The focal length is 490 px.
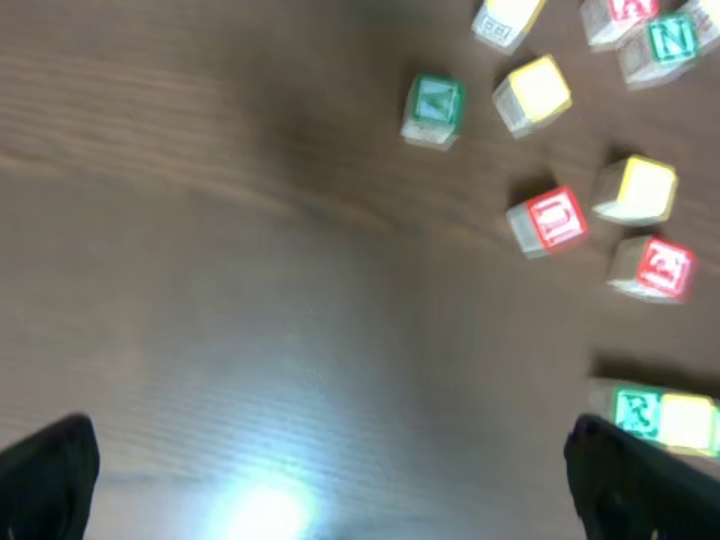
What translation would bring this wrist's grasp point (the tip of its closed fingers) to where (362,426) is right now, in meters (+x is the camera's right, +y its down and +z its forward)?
(0.008, 0.067, 0.221)

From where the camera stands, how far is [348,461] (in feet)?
1.030

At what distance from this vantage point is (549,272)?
0.331m

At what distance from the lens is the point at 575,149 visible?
0.338 meters

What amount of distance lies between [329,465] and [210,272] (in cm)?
14.7

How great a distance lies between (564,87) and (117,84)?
28.9 cm

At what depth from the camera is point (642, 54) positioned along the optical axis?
1.058ft

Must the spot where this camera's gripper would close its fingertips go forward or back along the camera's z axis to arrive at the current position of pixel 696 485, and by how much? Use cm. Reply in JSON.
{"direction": "back", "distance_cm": 2.7}

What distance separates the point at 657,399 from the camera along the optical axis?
0.987 feet

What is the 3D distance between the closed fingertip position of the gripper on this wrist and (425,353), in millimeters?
233

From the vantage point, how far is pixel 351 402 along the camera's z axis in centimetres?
31.6

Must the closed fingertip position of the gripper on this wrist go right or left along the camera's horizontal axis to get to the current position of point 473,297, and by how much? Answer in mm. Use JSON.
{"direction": "right", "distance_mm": 81}

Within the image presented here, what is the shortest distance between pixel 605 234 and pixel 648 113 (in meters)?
0.090

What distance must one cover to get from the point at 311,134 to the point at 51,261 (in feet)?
0.625

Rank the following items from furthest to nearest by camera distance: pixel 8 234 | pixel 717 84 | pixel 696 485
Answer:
pixel 717 84
pixel 8 234
pixel 696 485

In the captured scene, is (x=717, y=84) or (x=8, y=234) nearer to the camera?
(x=8, y=234)

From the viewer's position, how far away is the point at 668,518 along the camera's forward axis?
66 millimetres

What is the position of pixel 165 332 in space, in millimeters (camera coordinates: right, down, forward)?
(-126, 40, 309)

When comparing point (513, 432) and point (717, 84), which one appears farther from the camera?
point (717, 84)

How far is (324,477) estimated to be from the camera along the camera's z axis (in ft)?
1.024

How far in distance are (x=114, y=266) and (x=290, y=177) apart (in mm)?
129

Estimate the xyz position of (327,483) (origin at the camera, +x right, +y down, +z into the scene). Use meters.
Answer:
(-0.021, 0.138, 0.312)

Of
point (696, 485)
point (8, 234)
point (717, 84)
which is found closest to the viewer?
point (696, 485)

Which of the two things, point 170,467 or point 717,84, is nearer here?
point 170,467

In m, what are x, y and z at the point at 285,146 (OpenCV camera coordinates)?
(-0.050, -0.082, 0.322)

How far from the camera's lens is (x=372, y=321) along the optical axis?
320mm

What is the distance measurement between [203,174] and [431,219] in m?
0.154
